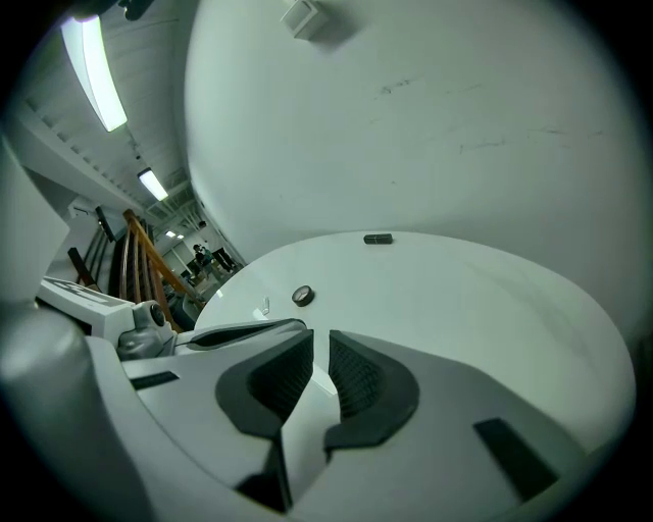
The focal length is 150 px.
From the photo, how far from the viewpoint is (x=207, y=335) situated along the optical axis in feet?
0.343

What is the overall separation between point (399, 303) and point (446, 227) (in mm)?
229

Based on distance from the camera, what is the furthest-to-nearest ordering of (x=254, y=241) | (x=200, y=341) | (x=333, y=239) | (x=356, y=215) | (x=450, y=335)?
(x=254, y=241)
(x=333, y=239)
(x=356, y=215)
(x=450, y=335)
(x=200, y=341)

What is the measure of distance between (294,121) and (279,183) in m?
0.283

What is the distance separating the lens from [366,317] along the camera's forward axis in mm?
235

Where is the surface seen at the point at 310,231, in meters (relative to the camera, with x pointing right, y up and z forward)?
(-0.064, 0.121, 0.695)

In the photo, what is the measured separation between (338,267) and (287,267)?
225 mm

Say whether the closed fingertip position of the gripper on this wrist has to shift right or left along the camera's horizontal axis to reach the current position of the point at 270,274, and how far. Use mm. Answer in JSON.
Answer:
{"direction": "left", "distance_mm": 194}

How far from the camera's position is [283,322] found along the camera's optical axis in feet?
0.410

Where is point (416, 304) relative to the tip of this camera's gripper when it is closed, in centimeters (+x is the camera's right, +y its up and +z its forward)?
(14.6, -1.7, 10.2)

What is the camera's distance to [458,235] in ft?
0.939

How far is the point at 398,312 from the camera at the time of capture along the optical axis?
214mm

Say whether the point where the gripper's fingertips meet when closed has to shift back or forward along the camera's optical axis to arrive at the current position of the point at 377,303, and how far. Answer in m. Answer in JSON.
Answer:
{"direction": "forward", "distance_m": 0.141}

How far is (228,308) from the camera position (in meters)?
0.498

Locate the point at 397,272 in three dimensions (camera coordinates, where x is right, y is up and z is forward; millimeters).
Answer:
(139, -28, 279)

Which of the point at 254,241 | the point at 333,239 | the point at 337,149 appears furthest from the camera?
the point at 254,241

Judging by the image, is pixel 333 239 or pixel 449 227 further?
pixel 333 239

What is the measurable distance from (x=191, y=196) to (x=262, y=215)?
3967mm

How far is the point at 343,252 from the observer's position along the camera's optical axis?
1.447ft

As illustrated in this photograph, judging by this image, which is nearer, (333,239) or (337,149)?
(337,149)

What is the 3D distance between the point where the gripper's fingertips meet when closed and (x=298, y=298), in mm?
231

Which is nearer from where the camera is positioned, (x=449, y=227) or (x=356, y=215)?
(x=449, y=227)

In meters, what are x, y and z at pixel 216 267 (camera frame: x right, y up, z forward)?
(-2.927, -0.253, 3.695)

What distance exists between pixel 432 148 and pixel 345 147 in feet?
0.677

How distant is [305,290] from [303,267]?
5.77 inches

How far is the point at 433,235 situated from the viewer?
0.311m

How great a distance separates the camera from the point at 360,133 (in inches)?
11.59
